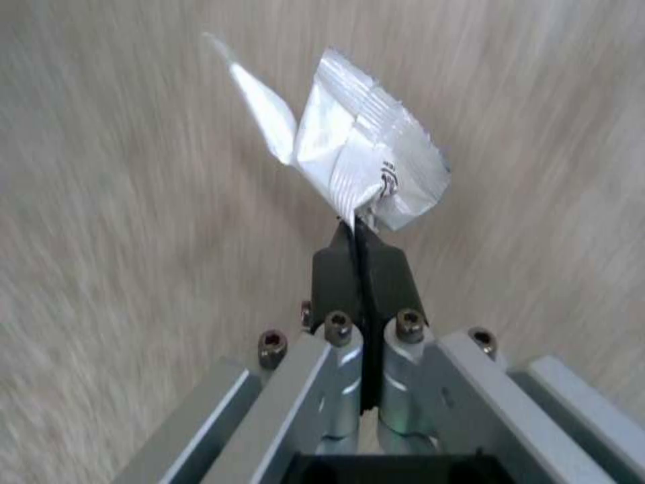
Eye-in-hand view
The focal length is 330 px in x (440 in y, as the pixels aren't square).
**For this image, determine the depth of the crumpled silver wrapper at (x=363, y=161).**
around 13.6 cm

**For this image, determine the depth of the surface at (x=565, y=48).**
around 15.6 cm

**For this image, determine the depth of the surface at (x=406, y=71).**
around 16.9 cm

**For this image, determine the depth of the surface at (x=298, y=132).**
around 14.3 cm

**For this image, determine the depth of the surface at (x=464, y=167).**
around 15.7 cm

**For this image, determine the depth of the surface at (x=540, y=187).**
around 14.9 cm

